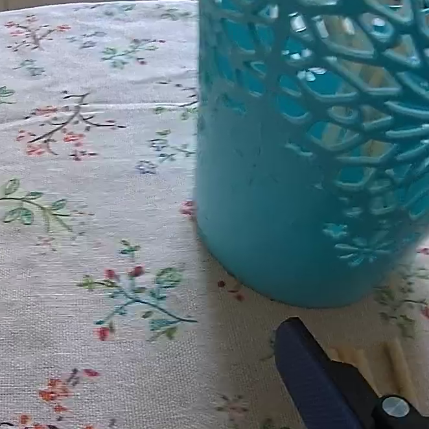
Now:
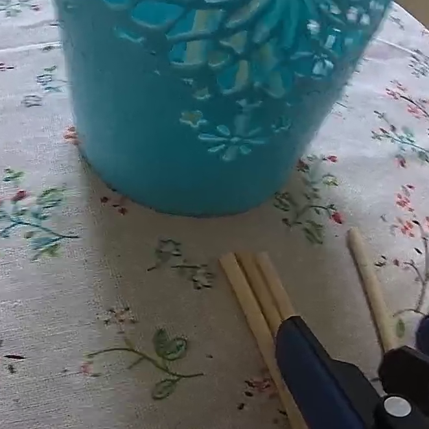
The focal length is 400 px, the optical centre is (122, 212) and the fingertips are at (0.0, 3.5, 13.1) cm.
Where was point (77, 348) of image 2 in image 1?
out of view
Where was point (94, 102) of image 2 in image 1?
[236, 196]
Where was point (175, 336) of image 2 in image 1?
[281, 425]
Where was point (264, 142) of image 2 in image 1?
[389, 252]
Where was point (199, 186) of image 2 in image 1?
[318, 284]
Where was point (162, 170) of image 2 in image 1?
[288, 267]
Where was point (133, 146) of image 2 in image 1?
[264, 241]
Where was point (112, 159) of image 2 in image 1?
[236, 247]
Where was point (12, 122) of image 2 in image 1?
[127, 189]
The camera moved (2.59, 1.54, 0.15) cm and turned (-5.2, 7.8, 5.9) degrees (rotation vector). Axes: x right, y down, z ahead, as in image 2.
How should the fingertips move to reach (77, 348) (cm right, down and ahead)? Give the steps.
Same point in image 1: out of view, so can't triangulate
Depth by eye ≈ 11.7 cm
Right of the camera ≈ -1.4 cm
Down from the camera ≈ 4.2 cm
From the fingertips = (right, down, depth) - fingertips = (-1.4, 4.2, 11.7) - (0.0, 3.5, 13.1) = (-1.4, 0.7, -1.4) cm
Between the fingers? yes
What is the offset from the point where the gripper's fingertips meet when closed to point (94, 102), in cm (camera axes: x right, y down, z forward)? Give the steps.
Same point in image 1: (236, 196)
Lens distortion: small
Corrected for the turn = (236, 196) rotated by (5.2, -7.8, -5.9) degrees = (176, 152)
Shift in x = 176 - 94 = 82 px
Pixels from centre = 176 - 122 = 54 px
Depth = (focal length × move right - pixels from centre × move ahead) / shift = (400 × 2.59 - 54 × 0.15) / 82 = (1036 - 8.1) / 82 = 1027.9 / 82 = 12.5 cm
Right of the camera = (x - centre x) × depth / focal length = (94 - 122) × 12.5 / 400 = -0.9 cm
Down from the camera = (y - centre y) × depth / focal length = (102 - 212) × 12.5 / 400 = -3.4 cm
From the fingertips = (right, down, depth) - fingertips = (-0.9, -3.4, 12.5) - (0.0, 3.5, 13.1) = (-0.9, -6.9, -0.6) cm
Between the fingers? no
